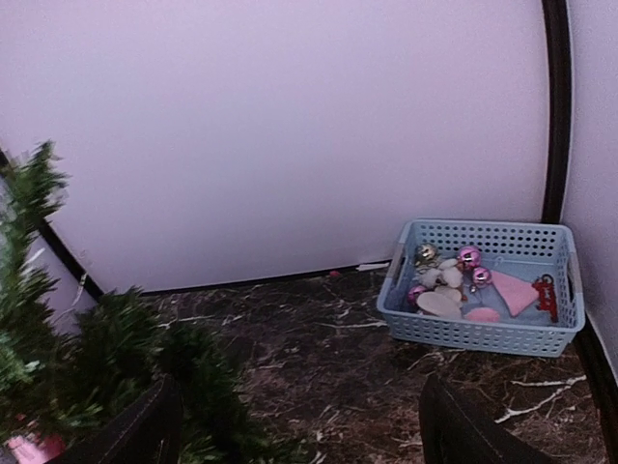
Find out if the surface at (x=359, y=81) is farther than 1 meter from the camera
No
What's the camera's distance to the surface at (x=447, y=282) in m?
0.496 meters
Tell me the distance from the viewpoint to the surface at (x=493, y=375). Report lengths in m.
0.379 meters
